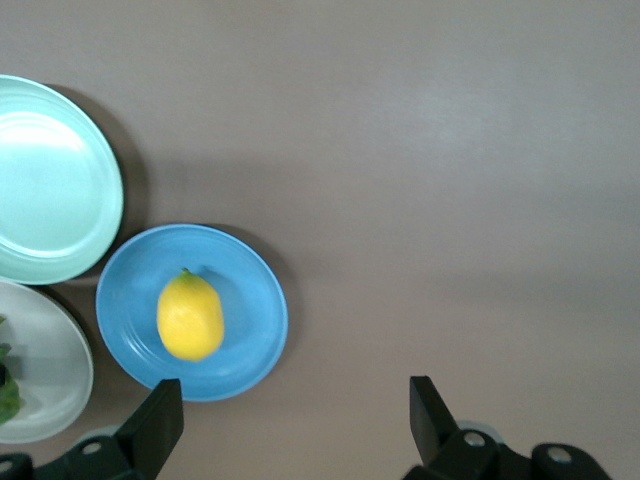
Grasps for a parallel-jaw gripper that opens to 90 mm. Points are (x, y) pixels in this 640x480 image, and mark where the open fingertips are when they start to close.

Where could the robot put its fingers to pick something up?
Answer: [[154, 311], [233, 309]]

